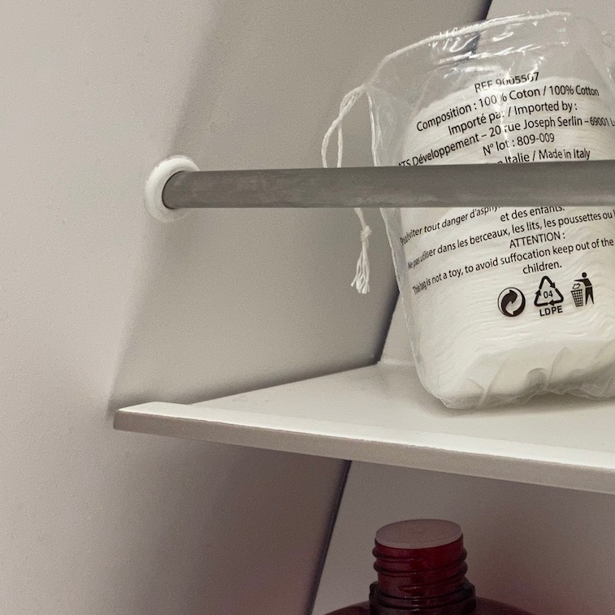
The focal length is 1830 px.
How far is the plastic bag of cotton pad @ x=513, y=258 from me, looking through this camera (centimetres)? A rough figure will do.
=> around 54 centimetres
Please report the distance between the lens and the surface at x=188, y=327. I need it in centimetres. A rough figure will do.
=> around 60 centimetres
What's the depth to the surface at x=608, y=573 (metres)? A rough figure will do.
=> around 0.66 metres
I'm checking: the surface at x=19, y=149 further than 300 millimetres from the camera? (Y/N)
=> Y
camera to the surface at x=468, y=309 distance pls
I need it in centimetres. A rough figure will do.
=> around 54 centimetres
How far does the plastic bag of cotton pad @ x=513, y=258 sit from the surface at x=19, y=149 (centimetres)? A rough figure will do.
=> around 15 centimetres
